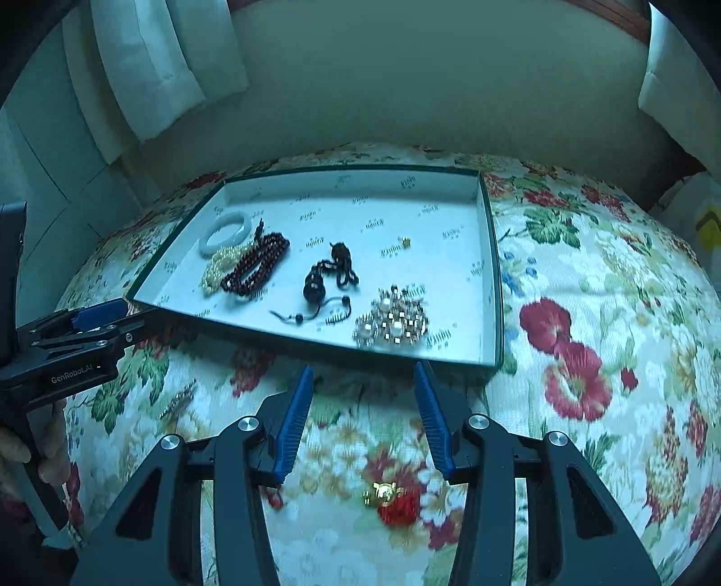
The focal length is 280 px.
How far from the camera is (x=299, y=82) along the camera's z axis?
383mm

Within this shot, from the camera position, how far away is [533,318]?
17.8cm

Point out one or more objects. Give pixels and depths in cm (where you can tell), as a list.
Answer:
- green-rimmed white tray (494, 280): 17.1 cm
- dark red bead bracelet (257, 264)
- white jade bangle (225, 231)
- small gold stud (406, 242): 23.5 cm
- pearl brooch (394, 322): 17.7 cm

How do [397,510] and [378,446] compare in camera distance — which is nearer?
[397,510]

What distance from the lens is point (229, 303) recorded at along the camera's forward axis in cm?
22.5

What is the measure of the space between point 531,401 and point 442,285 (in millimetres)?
108

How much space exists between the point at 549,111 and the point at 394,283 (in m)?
0.48

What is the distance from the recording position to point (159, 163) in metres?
0.53

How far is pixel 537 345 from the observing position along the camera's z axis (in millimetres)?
165

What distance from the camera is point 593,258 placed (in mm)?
203

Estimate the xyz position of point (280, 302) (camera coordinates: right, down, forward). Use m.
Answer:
(-0.067, 0.000, 0.217)

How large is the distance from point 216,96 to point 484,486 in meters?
0.56

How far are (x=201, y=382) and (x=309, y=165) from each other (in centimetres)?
34.2

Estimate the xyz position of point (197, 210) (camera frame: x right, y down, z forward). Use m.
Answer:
(-0.213, -0.117, 0.294)

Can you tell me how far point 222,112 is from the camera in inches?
16.80

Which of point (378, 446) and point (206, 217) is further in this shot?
point (206, 217)

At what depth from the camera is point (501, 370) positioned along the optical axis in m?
0.16

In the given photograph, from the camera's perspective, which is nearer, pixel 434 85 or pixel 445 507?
pixel 445 507
